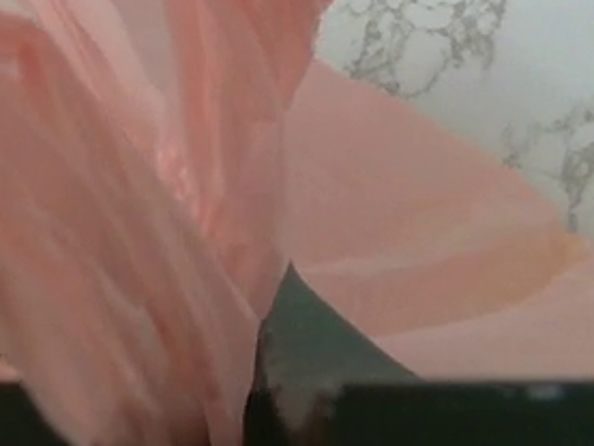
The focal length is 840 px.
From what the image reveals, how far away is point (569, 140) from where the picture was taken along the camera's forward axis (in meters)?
0.363

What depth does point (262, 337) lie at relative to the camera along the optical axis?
93 mm

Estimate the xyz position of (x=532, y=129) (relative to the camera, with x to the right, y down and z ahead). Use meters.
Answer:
(0.102, -0.041, 0.368)

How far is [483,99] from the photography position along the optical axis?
376mm

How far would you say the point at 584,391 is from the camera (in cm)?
3.6

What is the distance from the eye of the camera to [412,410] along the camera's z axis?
35 mm

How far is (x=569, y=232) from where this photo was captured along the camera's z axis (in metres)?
0.355

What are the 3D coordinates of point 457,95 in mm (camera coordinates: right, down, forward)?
(72, -58, 379)

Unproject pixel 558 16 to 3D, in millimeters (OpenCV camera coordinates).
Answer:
(117, -93, 374)

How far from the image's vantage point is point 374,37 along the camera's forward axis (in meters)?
0.395

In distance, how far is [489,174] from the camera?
366 millimetres

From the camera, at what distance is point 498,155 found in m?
0.369
